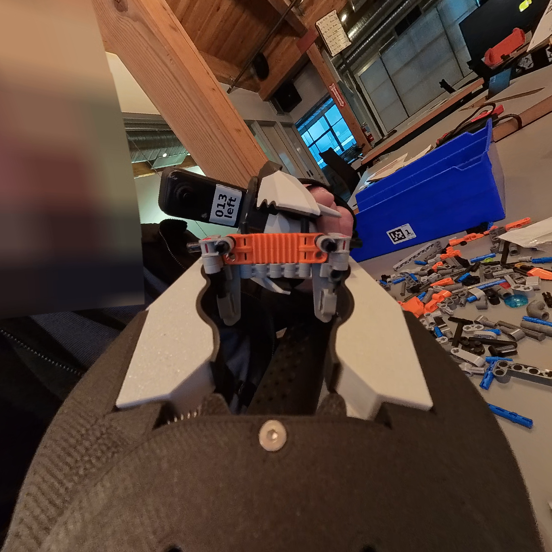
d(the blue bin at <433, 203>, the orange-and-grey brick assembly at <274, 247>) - 35.0 cm
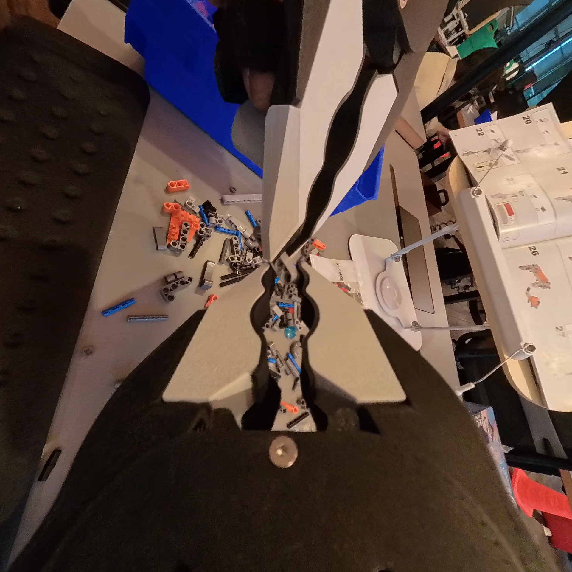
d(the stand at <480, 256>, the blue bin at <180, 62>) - 39.2 cm
